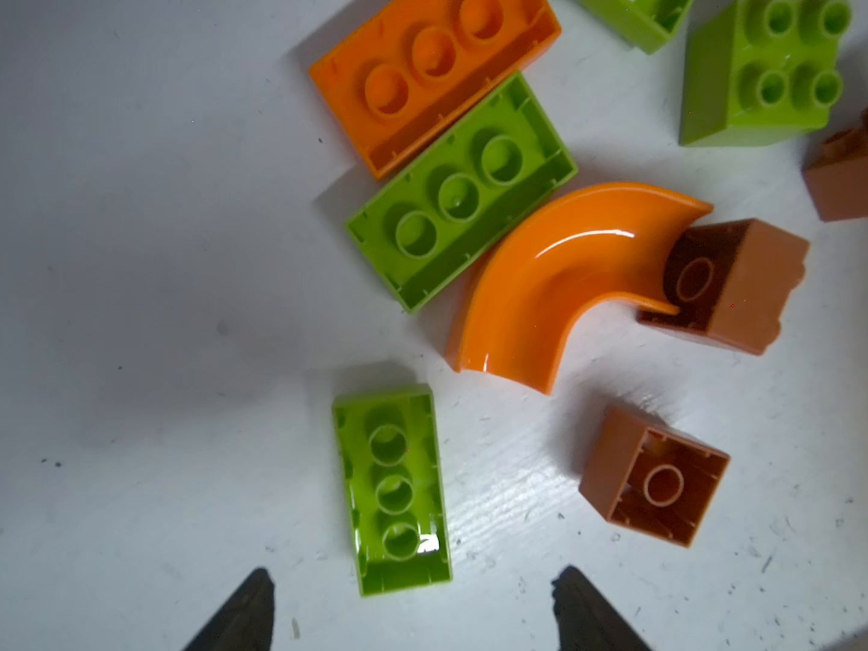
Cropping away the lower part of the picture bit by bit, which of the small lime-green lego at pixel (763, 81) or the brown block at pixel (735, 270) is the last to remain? the small lime-green lego
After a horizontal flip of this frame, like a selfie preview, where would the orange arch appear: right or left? left
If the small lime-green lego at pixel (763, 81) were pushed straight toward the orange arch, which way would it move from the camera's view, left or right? left
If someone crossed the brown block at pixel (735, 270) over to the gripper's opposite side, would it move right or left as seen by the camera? left
